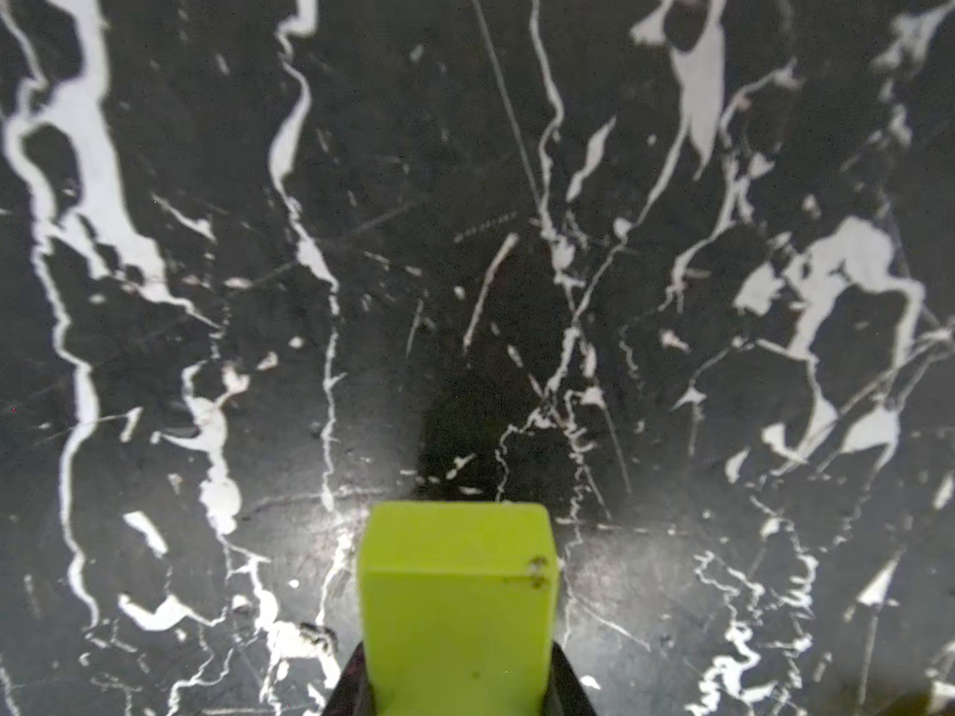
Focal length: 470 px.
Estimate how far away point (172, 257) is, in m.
0.084
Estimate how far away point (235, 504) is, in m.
0.098
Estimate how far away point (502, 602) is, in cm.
6.5
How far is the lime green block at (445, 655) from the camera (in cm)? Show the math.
Actual span: about 2.7 cm
Opposite edges: (366, 655), (549, 655)
Span in pixels = 549 - 366 = 183 px
Depth = focal length * actual span / span in pixels = 470 * 2.7 / 183 = 6.9 cm
